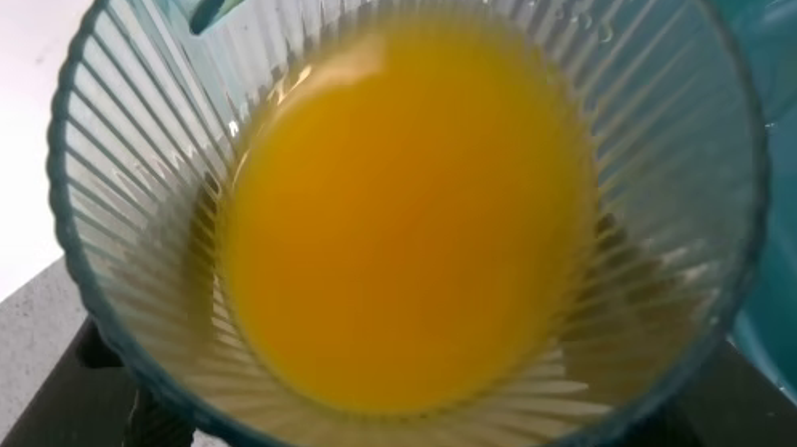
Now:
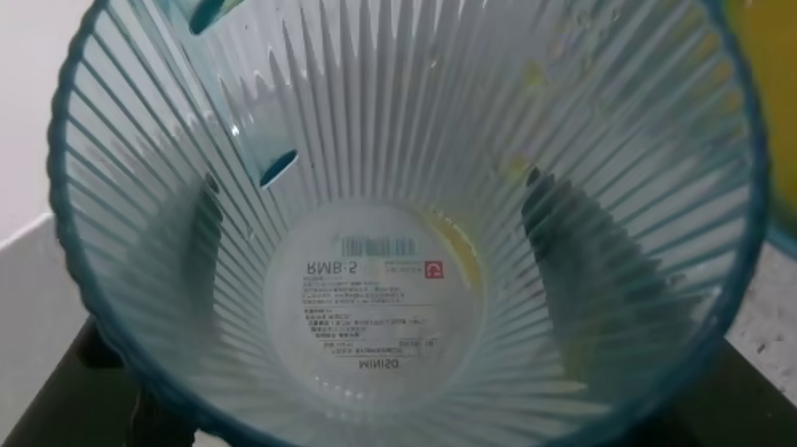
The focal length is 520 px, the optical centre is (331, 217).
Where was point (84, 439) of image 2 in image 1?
on the gripper
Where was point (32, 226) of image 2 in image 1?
out of view
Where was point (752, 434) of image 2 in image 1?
on the gripper
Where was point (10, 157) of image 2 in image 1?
out of view
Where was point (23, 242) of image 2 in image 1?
out of view
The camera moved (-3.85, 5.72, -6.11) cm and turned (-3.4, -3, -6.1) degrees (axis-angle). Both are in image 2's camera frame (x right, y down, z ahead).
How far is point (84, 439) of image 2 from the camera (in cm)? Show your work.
Match in image 1: it moves with the camera, so can't triangulate
Depth by eye ≈ 6.8 cm
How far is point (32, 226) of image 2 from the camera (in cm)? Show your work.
Match in image 1: out of view, so can't triangulate
Depth by eye ≈ 58.8 cm
